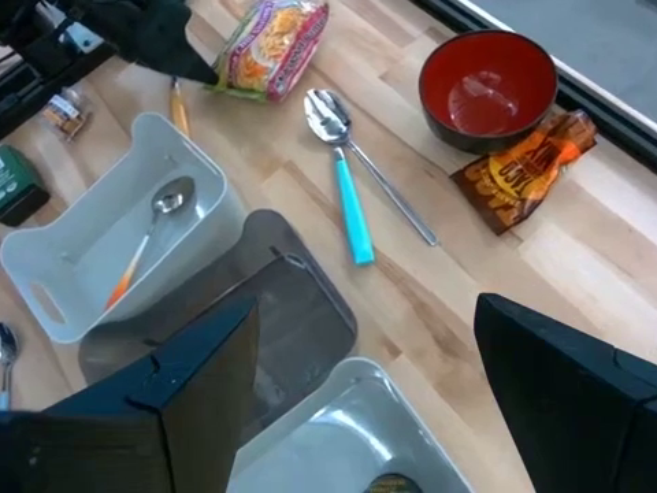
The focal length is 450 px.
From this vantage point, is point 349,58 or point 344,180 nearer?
point 344,180

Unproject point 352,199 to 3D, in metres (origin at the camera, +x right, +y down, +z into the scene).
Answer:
(0.023, -0.045, 0.423)

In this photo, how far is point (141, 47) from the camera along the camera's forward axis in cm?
38.3

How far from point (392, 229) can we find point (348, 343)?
0.369 feet

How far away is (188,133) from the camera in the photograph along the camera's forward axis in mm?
503

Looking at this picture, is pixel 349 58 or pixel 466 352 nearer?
pixel 466 352

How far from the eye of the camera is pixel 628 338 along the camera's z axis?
346mm

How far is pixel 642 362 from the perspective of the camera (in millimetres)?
69

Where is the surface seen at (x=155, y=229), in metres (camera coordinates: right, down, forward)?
(-0.179, -0.018, 0.460)

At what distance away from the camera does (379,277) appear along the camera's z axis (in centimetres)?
40.4

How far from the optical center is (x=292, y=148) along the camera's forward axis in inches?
18.55

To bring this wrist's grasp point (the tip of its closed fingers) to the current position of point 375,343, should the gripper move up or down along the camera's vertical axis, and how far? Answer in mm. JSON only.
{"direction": "down", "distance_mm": 66}

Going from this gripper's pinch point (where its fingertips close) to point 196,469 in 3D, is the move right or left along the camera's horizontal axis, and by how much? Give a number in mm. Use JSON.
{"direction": "left", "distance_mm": 33}

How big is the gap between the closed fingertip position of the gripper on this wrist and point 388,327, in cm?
28.6

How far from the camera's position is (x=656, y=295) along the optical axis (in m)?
0.352

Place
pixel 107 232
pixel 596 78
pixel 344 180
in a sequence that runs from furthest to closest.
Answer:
pixel 596 78 → pixel 107 232 → pixel 344 180

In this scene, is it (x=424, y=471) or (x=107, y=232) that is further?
(x=107, y=232)

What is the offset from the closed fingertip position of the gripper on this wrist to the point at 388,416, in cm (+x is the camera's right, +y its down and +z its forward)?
(3.6, 11.9, 24.8)

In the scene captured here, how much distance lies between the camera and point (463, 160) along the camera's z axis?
1.401 ft

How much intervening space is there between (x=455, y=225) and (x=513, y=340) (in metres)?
0.331

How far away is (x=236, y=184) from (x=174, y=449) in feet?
1.391

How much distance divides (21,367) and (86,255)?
0.414 ft

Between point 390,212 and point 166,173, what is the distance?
242mm

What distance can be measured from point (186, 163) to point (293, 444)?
293mm

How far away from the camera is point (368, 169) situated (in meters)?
0.441

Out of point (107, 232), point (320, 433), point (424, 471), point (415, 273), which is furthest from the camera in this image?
point (107, 232)

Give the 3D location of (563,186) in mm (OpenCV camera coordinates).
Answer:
(213, -54, 398)
